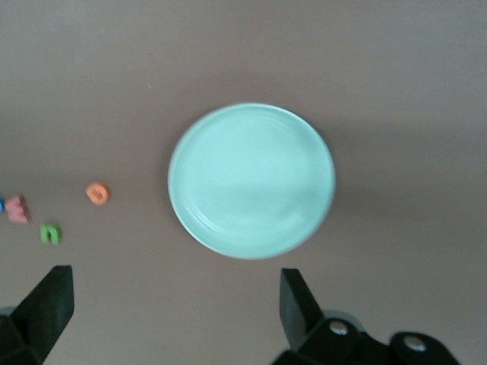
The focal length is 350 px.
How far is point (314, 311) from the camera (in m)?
0.115
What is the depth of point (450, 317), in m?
0.485
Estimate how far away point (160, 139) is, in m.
0.447
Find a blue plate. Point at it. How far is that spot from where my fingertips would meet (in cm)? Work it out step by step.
Where the fingertips would meet: at (179, 276), depth ≈ 16.4 cm
Blue plate: at (252, 171), depth ≈ 44.5 cm
Ahead = object depth − fingertip depth = 44.5 − 16.4 = 28.1 cm
Right of the fingertips ≈ 7.3 cm
Down from the fingertips ≈ -3.0 cm
Straight-line distance = √(ahead² + right² + down²) = √(28.1² + 7.3² + (-3.0)²) = 29.2 cm
